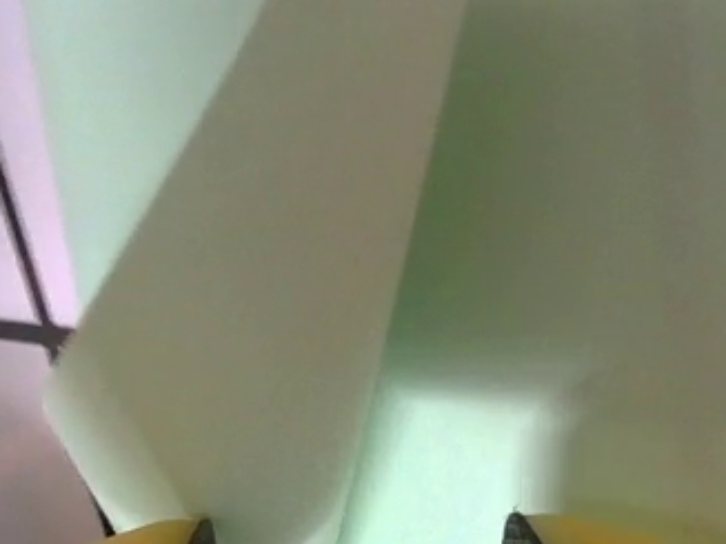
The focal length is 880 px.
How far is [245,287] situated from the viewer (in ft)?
0.334

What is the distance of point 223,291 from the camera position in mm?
103

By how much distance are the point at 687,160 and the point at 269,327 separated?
49 millimetres

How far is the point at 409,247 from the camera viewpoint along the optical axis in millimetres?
97

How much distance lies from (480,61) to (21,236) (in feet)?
0.275

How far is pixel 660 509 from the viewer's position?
0.302 ft

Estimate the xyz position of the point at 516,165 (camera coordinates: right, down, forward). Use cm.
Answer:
(1.5, -1.1, 8.6)

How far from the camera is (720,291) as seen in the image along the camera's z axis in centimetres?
8.0

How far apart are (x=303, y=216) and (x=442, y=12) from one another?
0.027m

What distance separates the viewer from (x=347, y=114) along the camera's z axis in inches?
3.54

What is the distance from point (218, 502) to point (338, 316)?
0.109ft

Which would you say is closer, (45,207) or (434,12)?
(434,12)

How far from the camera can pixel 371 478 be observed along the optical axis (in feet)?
0.371

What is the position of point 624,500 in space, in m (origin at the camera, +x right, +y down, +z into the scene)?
(0.028, 0.024, 0.094)

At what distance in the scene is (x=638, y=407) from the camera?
3.50 inches

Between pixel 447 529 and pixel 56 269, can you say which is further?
pixel 56 269
